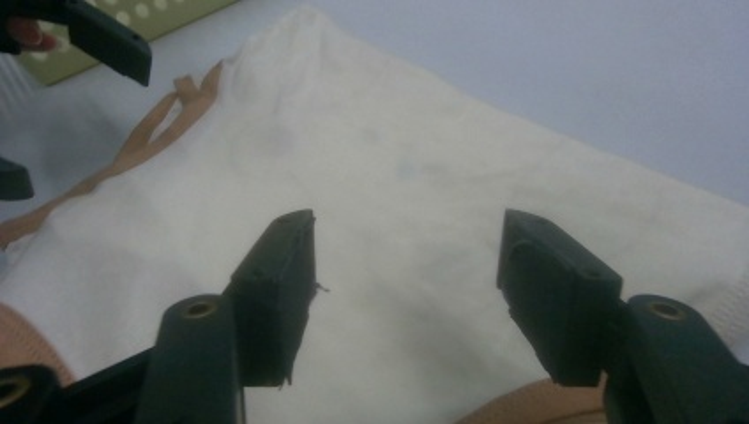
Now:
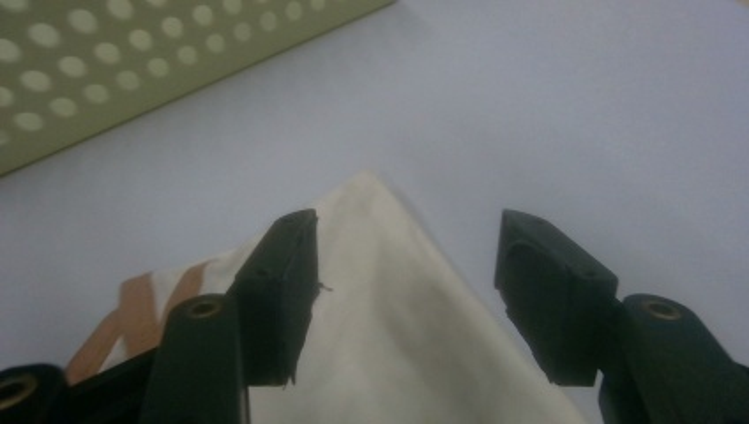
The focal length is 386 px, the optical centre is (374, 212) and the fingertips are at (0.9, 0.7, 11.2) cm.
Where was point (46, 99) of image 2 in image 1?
[115, 11]
